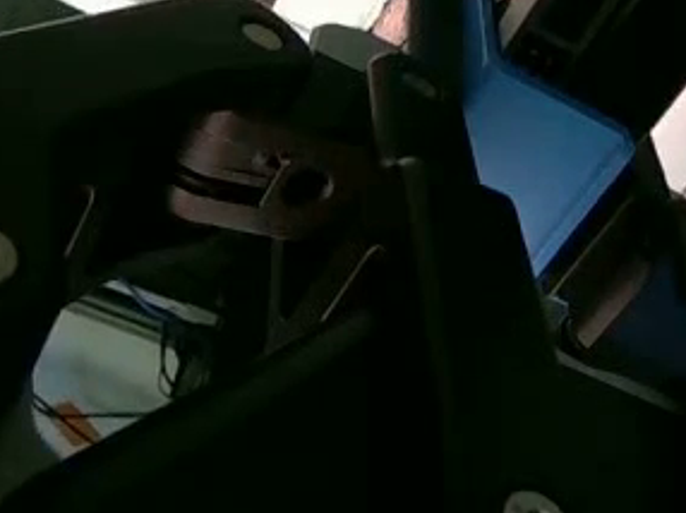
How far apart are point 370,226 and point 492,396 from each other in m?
0.03

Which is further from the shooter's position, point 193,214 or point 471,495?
point 193,214

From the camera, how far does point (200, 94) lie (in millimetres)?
101

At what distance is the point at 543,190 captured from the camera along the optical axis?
13.1cm

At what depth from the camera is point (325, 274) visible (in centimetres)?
10.5

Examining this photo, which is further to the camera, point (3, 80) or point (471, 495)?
point (3, 80)

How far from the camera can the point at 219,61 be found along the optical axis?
0.334 feet

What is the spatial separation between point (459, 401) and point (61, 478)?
1.12 inches

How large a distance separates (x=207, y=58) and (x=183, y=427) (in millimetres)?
45

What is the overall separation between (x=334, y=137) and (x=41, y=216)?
0.134 ft

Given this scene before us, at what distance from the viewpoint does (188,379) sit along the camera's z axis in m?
1.30

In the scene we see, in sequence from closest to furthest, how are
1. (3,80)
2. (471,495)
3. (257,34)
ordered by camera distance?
1. (471,495)
2. (3,80)
3. (257,34)

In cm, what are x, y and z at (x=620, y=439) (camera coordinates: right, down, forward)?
(2.5, 1.6, 8.5)

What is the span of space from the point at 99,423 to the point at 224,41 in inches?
57.50

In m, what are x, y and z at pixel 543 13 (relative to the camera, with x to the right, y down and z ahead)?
(0.027, -0.033, 0.123)

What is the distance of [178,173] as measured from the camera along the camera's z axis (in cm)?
10.7

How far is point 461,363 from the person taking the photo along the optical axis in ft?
0.25

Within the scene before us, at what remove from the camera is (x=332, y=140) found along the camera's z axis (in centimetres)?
11.0

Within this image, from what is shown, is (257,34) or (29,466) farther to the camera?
(257,34)

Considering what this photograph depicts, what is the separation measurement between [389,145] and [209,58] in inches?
0.84

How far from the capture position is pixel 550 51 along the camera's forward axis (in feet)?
0.41

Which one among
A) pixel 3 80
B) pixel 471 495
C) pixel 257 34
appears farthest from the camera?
pixel 257 34

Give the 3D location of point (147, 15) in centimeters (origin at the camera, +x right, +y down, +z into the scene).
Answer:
(-2.1, -2.6, 10.4)
